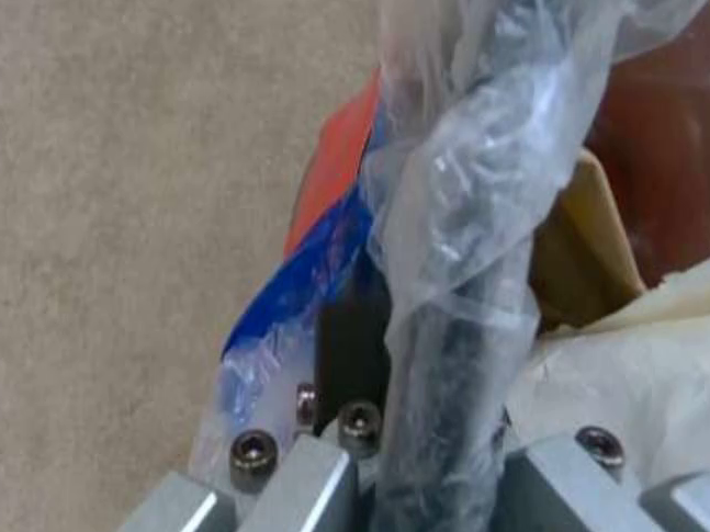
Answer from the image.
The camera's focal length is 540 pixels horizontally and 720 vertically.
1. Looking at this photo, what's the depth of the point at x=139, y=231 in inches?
18 inches
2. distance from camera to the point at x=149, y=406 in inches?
17 inches
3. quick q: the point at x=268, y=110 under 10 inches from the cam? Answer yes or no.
No
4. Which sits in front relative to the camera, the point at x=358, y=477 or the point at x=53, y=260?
The point at x=358, y=477
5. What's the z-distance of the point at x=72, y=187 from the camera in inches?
19 inches
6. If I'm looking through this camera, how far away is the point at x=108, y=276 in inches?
18 inches
